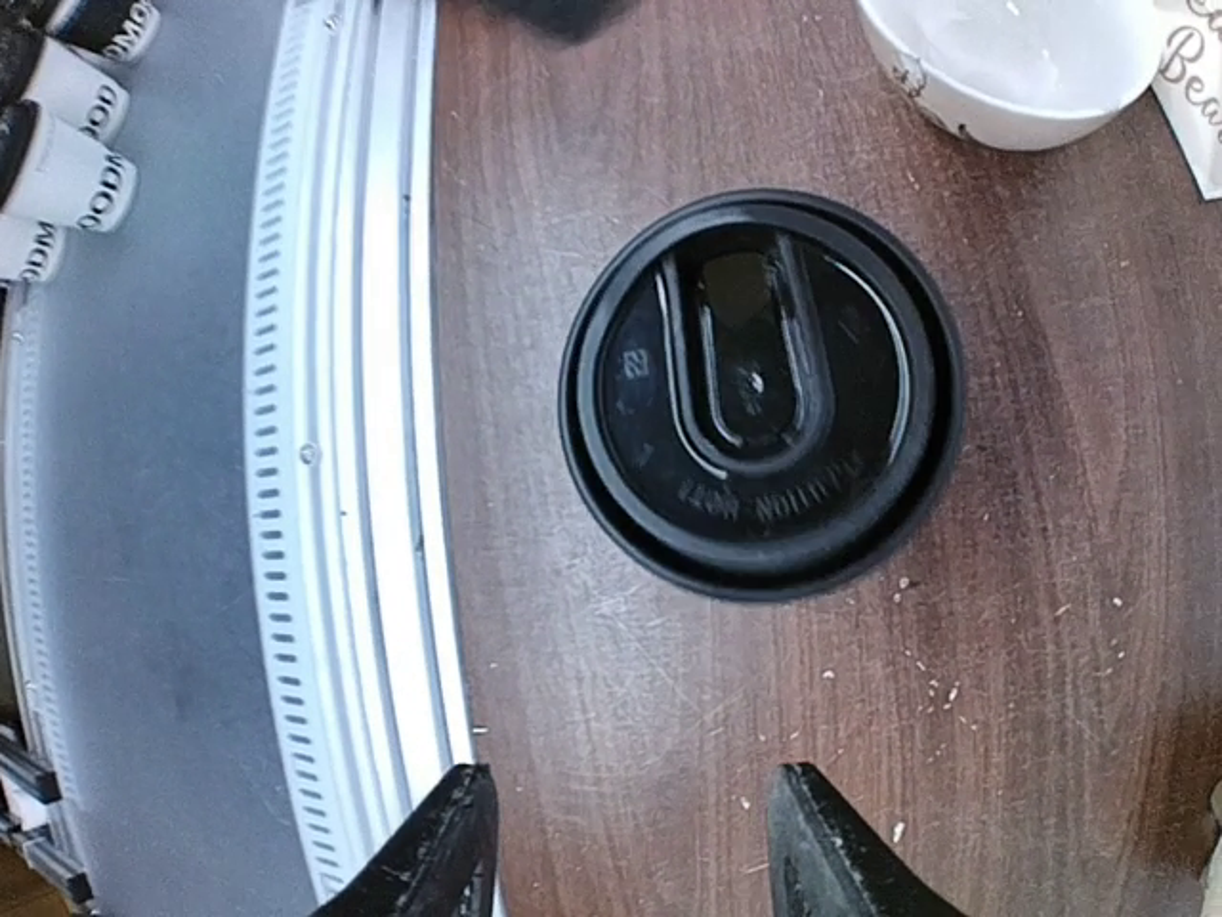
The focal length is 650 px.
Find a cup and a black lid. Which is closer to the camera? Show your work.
Cup: pixel (90, 180), depth ≈ 34.1 cm
Black lid: pixel (760, 386), depth ≈ 12.1 cm
Compare the depths: 12.1 < 34.1
Answer: black lid
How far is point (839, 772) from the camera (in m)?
0.222
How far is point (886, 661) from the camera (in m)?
0.220
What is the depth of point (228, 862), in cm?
31.5
